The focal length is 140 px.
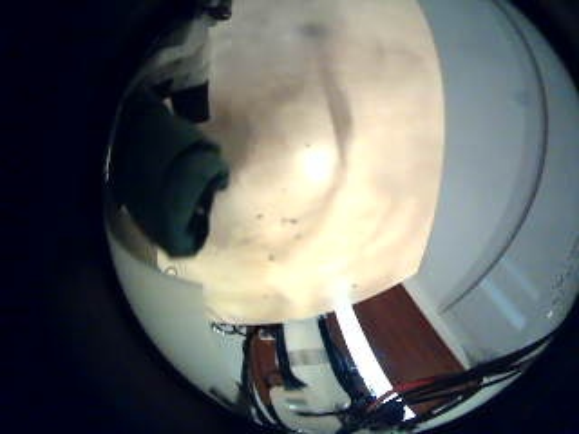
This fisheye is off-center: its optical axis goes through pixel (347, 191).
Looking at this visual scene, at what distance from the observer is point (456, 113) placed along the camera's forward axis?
0.418m

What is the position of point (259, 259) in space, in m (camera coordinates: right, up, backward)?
(-0.105, -0.081, -0.132)

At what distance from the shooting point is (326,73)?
0.279 ft

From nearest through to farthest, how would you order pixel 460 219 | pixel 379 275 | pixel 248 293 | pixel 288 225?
pixel 288 225 → pixel 248 293 → pixel 379 275 → pixel 460 219

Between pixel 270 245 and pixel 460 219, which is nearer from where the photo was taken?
pixel 270 245

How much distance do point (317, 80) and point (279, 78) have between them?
0.030m

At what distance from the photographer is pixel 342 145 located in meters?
0.115

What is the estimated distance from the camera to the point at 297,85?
0.083 m

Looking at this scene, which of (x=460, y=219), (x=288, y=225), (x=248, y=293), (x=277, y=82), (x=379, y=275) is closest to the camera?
(x=277, y=82)

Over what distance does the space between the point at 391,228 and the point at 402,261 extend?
0.363 ft

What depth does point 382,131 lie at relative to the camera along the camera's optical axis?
4.75 inches

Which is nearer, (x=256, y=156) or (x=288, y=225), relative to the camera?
(x=256, y=156)

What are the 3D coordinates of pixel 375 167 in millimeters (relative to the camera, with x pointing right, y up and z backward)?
(27, 24, -134)

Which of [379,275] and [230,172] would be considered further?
[379,275]

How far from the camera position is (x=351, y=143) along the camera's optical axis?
4.59 inches

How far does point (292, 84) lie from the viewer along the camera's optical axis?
0.081 meters

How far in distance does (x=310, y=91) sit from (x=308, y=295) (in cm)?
27.8

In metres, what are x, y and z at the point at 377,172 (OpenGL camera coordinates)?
(0.030, 0.019, -0.137)

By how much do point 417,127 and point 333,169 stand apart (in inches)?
4.03

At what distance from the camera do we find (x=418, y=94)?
11.6 centimetres

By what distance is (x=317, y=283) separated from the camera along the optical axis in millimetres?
180

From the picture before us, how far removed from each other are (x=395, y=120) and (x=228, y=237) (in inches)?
8.31

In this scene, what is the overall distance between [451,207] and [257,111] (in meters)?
0.845
